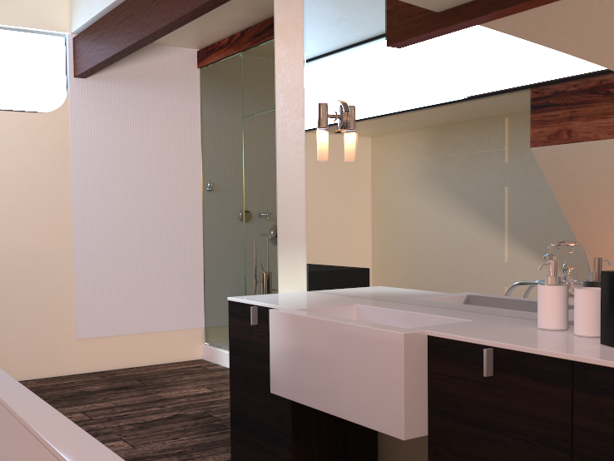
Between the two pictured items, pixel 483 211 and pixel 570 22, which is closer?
pixel 570 22

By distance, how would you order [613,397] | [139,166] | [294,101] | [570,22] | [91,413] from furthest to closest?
[139,166] → [91,413] → [294,101] → [570,22] → [613,397]

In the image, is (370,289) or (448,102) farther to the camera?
(370,289)

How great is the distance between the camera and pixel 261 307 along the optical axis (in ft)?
8.22

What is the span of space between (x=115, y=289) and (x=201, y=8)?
256 centimetres

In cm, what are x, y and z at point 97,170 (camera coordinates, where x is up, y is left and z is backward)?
(45, 157, -547)

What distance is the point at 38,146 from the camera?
5.22 metres

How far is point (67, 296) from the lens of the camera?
5.34 metres

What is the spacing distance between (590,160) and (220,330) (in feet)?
13.8

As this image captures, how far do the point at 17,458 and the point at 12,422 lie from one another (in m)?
0.09

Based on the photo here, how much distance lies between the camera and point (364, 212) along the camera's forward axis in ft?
8.58

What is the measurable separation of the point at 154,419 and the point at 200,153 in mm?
2494

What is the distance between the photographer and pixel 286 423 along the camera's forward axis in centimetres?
241

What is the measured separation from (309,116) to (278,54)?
0.38 meters

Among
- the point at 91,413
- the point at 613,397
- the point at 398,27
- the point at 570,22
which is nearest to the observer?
the point at 613,397

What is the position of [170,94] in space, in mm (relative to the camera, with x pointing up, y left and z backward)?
(1077, 1078, -5827)

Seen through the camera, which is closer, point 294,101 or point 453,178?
point 453,178

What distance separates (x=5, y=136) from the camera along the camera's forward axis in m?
5.09

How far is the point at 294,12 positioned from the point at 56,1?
3046 millimetres

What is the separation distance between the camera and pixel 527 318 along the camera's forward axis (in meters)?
2.05

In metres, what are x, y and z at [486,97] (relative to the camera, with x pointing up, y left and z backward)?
(0.38, -0.51, -2.17)

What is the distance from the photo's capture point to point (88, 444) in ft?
5.06

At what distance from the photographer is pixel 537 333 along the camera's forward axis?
71.0 inches
